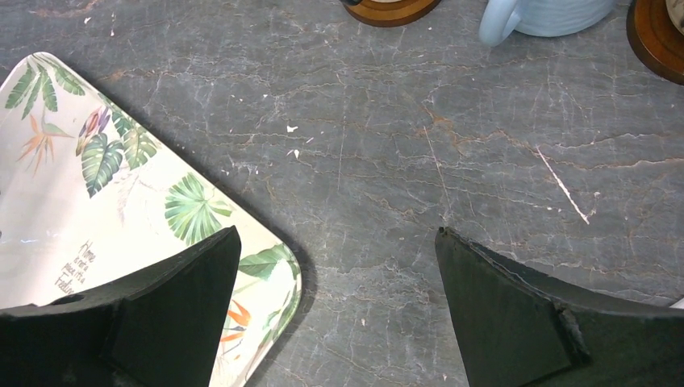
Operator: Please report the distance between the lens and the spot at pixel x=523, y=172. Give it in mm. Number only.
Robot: 273
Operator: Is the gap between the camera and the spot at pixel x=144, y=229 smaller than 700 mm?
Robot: yes
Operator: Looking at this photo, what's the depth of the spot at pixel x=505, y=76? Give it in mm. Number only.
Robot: 289
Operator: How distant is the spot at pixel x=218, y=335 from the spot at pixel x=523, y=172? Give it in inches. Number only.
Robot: 10
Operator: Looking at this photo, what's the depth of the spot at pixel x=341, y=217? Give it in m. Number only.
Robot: 0.30
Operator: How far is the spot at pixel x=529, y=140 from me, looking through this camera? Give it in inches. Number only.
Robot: 11
